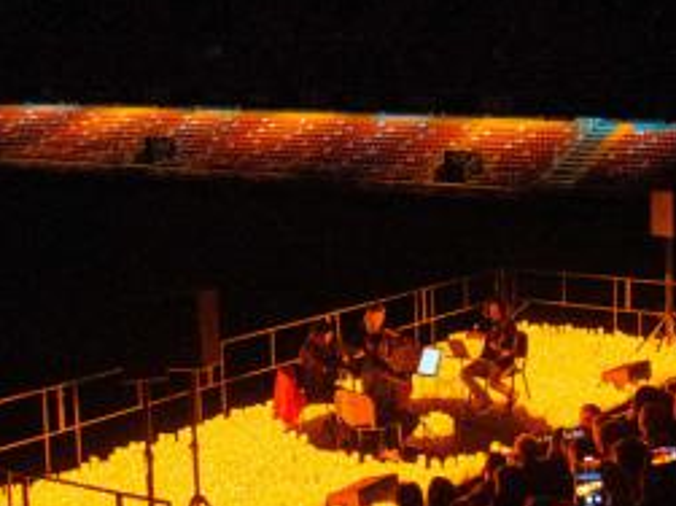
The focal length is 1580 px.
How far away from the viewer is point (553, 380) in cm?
1539

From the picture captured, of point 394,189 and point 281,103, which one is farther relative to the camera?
point 281,103

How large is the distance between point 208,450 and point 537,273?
21.7ft

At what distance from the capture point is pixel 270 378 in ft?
61.0

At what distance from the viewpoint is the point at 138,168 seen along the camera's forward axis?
93.9ft

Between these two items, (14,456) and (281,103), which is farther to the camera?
(281,103)

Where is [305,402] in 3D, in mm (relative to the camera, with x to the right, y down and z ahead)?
(-295, 1365, 14419)

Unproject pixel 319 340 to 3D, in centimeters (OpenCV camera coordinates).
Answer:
(-17, 78, 1410)

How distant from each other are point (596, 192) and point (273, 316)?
16.7ft

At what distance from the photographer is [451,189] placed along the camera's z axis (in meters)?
24.6

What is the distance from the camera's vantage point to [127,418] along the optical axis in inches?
671

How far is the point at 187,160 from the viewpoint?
1138 inches

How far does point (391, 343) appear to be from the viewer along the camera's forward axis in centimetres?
1384

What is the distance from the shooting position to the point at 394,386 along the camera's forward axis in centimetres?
1343

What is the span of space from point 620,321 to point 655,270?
37.0 inches

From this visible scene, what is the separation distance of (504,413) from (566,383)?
4.14 feet

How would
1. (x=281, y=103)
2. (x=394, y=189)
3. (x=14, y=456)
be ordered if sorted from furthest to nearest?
(x=281, y=103) > (x=394, y=189) > (x=14, y=456)

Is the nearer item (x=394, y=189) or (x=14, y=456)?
(x=14, y=456)

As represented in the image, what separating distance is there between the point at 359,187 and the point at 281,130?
438 centimetres

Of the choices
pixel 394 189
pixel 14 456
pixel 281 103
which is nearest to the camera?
pixel 14 456

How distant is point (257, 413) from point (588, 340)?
4.31 meters

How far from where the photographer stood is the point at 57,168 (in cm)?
2910

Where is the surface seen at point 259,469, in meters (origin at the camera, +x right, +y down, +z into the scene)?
(-0.63, 1.74, 12.64)
